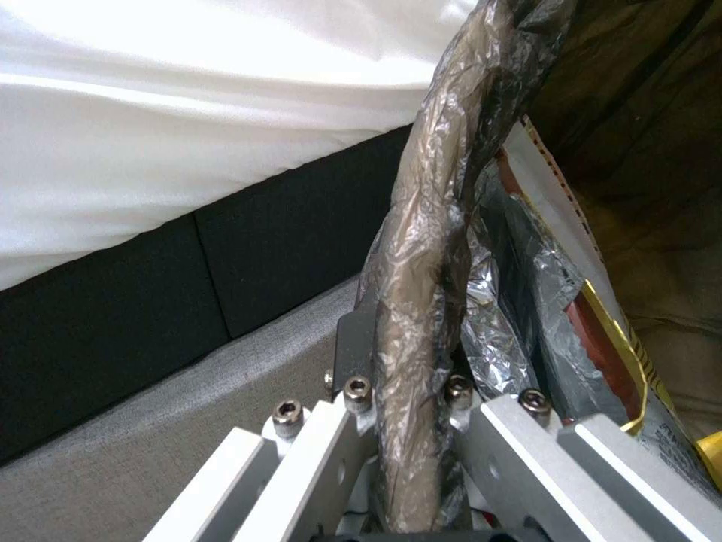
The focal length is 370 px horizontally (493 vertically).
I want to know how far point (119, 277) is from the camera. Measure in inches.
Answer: 13.9 in
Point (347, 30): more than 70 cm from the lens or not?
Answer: No
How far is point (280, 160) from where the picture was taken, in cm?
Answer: 35.6 cm
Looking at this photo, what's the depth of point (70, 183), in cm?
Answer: 26.1 cm
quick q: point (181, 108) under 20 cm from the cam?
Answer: No
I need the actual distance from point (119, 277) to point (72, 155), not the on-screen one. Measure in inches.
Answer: 5.0 in
